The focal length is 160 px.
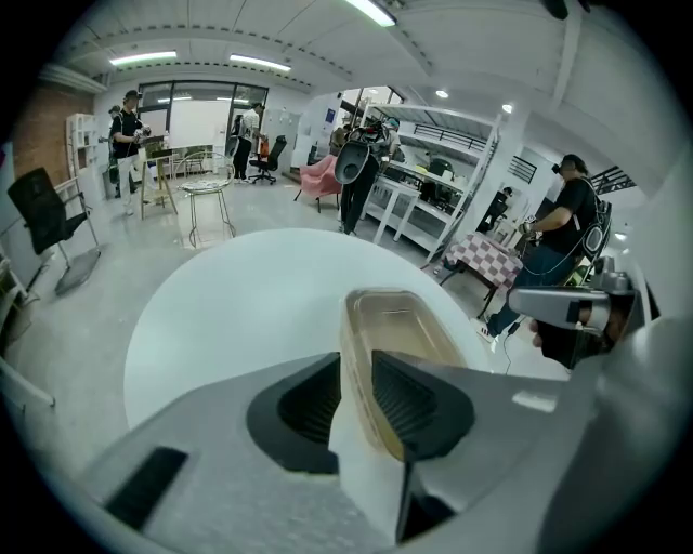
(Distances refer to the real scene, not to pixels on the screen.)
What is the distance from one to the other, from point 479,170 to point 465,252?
95.1 centimetres

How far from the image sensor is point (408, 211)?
6.461ft

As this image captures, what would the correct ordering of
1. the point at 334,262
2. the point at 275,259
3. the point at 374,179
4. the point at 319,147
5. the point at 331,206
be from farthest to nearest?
the point at 319,147, the point at 331,206, the point at 374,179, the point at 334,262, the point at 275,259

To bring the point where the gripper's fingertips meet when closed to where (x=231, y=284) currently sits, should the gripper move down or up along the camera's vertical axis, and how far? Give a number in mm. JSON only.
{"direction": "up", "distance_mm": 37}

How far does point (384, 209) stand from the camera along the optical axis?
286.8 cm

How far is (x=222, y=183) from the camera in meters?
1.044

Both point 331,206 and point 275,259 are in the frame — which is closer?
point 275,259

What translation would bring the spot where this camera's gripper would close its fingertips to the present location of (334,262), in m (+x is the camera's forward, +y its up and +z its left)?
(0.191, 0.072, 0.040)

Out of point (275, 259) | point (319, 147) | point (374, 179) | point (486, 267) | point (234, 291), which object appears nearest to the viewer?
point (234, 291)

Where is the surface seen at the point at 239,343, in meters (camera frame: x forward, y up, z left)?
(0.153, -0.080, 0.124)

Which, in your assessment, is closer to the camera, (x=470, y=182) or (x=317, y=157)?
(x=470, y=182)

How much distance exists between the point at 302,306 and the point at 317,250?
0.433ft

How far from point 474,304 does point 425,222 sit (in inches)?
65.16

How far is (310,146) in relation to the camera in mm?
3897

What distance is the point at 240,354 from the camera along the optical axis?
0.145 metres

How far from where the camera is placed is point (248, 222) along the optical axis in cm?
158.2

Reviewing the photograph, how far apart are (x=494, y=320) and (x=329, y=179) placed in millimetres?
2561

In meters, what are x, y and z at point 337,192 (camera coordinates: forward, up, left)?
(2.261, 1.182, 0.206)

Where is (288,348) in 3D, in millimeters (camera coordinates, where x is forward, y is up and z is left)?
(169, -88, 71)

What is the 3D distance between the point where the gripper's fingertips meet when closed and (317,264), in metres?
0.197

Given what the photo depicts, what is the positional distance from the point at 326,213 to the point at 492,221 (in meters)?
3.162

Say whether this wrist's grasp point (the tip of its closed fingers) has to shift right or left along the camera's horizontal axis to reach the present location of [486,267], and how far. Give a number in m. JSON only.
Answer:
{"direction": "right", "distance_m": 1.186}

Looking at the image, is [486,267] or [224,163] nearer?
[486,267]

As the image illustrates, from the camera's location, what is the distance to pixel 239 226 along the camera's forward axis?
4.836ft

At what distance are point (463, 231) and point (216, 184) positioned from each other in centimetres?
288.6

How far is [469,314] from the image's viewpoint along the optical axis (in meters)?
1.393

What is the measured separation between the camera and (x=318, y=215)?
2191 millimetres
